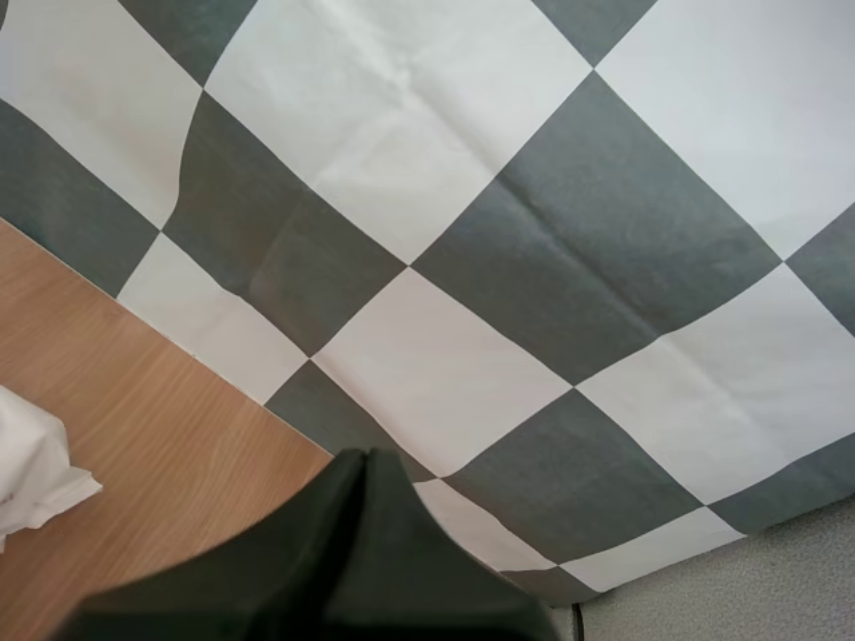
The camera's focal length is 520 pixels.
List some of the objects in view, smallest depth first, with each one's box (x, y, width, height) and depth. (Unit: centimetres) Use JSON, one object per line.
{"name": "white plastic bag", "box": [0, 386, 102, 166], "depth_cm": 29.0}
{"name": "checkered paper sheet", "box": [0, 0, 855, 605], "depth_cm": 31.9}

